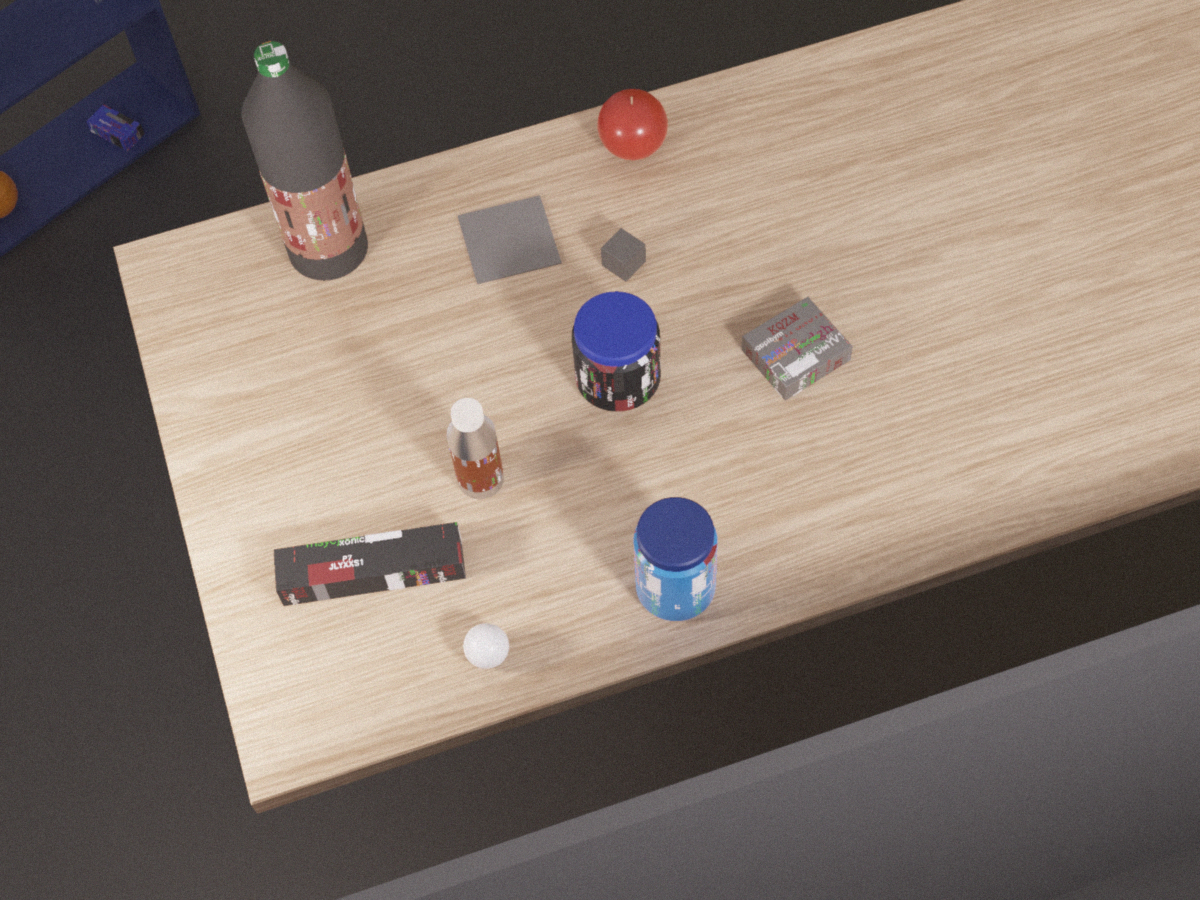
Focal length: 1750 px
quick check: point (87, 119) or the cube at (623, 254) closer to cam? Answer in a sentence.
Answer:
The cube at (623, 254) is the nearer one.
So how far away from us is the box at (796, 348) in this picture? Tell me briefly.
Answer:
Approximately 1.80 metres.
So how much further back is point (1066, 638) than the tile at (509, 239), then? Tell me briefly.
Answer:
About 0.53 metres further away.
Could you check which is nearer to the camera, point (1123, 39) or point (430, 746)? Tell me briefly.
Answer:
Point (430, 746), I think.
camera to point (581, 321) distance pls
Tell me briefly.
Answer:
1.74 metres from the camera.
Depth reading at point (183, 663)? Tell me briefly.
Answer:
Estimated at 2.47 metres.
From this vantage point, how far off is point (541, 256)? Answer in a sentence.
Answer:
Its depth is about 1.90 metres.
